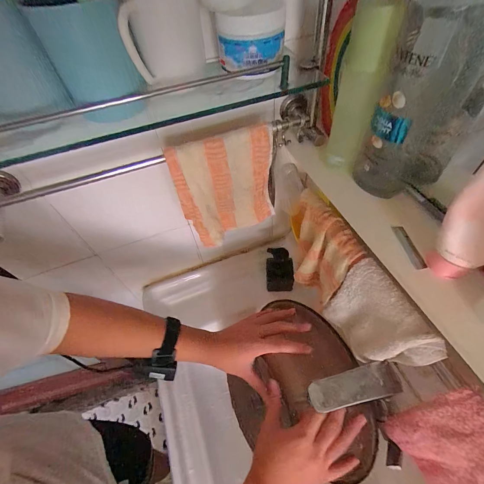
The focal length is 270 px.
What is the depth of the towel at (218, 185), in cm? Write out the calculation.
Endpoints: (165, 162), (272, 134)
True span ~ 18.9 cm
Apparent span = sqrt((272 - 165)**2 + (162 - 134)**2) = 111 px
Distance = focal length * true span / apparent span = 270 * 18.9 / 111 = 46.0 cm
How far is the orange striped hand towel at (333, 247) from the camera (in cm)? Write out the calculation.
Endpoints: (299, 197), (366, 257)
True span ~ 16.2 cm
Apparent span = sqrt((366 - 299)**2 + (257 - 197)**2) = 90 px
Distance = focal length * true span / apparent span = 270 * 16.2 / 90 = 48.6 cm
